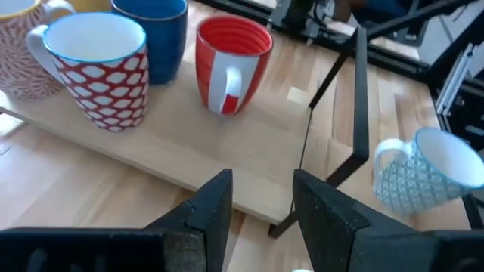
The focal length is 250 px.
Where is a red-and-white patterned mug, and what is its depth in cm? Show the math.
Location: (88, 48)
Edge pixels: (68, 91), (141, 27)
Apparent size = √((141 - 68)² + (91 - 27)²) = 97 px
True size ≈ 9.4 cm
Distance from the camera = focal length · true size / apparent size = 250 · 9.4 / 97 = 24.2 cm
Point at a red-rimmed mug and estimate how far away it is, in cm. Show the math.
Location: (234, 41)
Edge pixels: (196, 65), (266, 65)
Apparent size = 266 - 196 = 70 px
True size ≈ 8.2 cm
Distance from the camera = focal length · true size / apparent size = 250 · 8.2 / 70 = 29.3 cm
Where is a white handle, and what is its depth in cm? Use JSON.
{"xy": [32, 41], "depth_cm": 23.0}
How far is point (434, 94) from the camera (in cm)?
58.4
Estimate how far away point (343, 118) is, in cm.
46.2
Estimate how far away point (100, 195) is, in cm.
28.5
